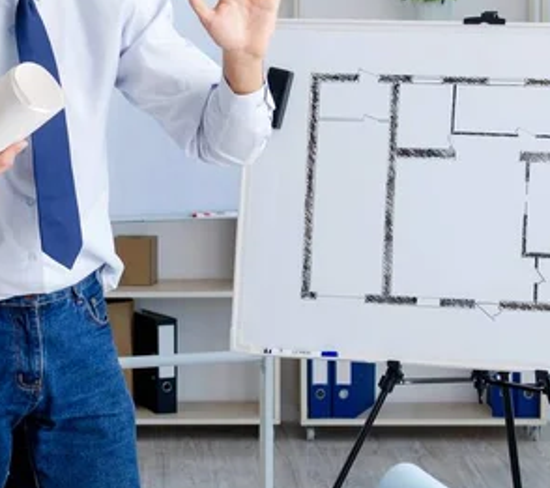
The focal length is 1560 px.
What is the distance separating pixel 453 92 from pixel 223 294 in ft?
7.68

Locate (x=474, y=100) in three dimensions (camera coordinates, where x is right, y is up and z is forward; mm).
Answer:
(405, 293, 3168)

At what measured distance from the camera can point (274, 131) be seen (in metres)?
3.19

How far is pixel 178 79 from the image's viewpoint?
2.36 m

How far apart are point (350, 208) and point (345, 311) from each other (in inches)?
8.2

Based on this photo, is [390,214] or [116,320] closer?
[390,214]

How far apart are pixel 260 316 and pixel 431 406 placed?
99.6 inches

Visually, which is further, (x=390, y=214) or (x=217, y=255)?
(x=217, y=255)

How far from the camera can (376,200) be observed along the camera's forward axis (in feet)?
10.4

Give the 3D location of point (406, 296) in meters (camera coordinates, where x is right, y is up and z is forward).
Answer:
(0.27, -0.10, 3.15)

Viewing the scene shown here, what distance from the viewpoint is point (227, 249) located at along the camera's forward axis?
5.67 metres

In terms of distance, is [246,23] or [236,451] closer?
[246,23]

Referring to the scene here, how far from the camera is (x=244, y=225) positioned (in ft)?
10.4

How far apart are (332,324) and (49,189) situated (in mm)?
1086

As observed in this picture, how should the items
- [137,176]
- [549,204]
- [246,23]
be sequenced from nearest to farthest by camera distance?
[246,23] < [549,204] < [137,176]

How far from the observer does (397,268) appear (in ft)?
10.4

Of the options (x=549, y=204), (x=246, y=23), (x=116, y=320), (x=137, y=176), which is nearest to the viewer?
(x=246, y=23)

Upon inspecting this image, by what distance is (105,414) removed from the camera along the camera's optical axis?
2277 millimetres

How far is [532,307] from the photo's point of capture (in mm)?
3128

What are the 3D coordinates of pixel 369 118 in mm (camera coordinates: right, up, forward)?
(193, 256, 3179)

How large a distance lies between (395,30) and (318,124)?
247 mm

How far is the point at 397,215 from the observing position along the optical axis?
124 inches

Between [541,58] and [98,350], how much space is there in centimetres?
131
